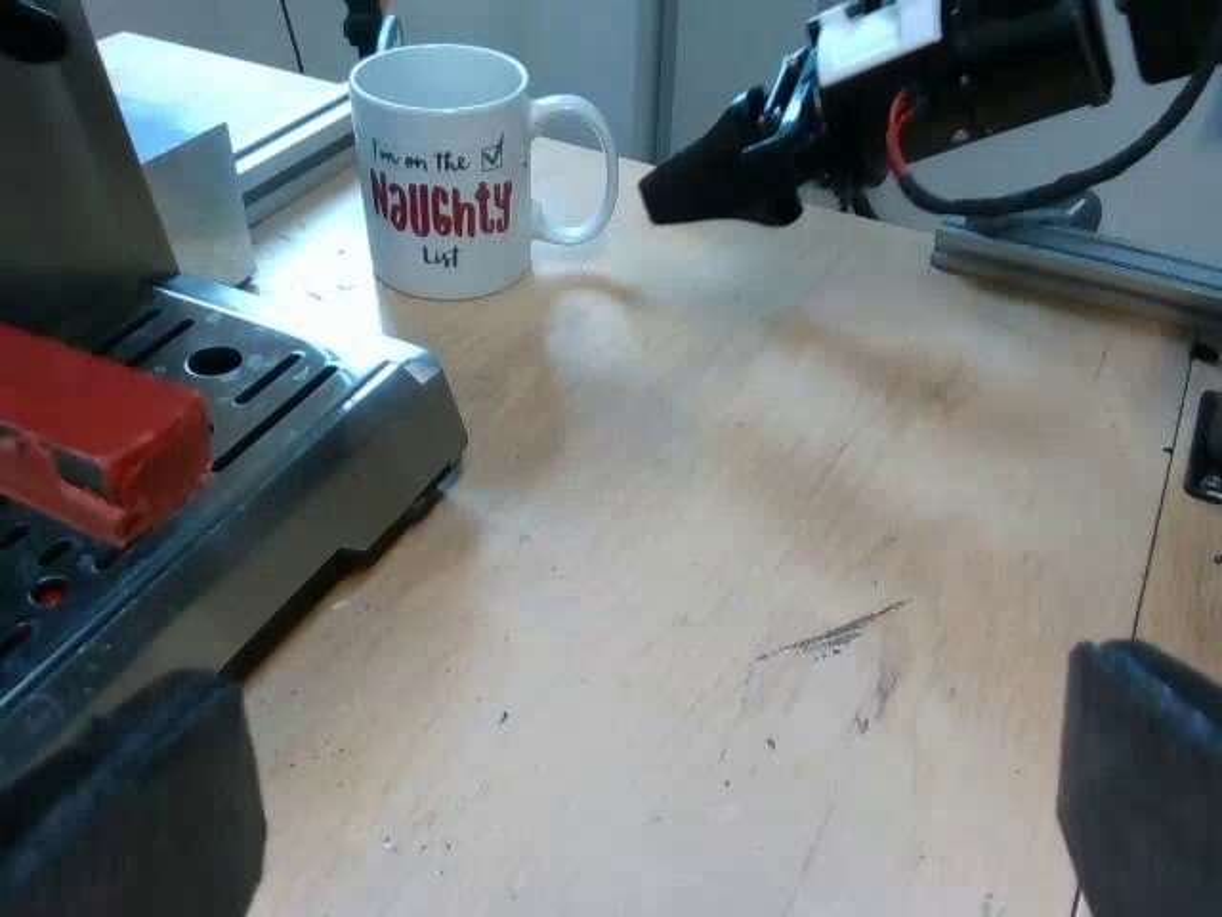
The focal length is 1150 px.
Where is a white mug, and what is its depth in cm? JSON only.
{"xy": [443, 172], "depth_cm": 51.5}
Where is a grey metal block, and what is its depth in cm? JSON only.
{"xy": [191, 191], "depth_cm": 51.2}
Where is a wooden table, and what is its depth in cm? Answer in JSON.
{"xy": [764, 535], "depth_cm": 44.3}
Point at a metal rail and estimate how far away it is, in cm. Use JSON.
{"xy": [1079, 258], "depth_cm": 58.0}
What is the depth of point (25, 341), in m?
0.179
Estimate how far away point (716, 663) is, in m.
0.392
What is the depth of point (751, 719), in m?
0.374
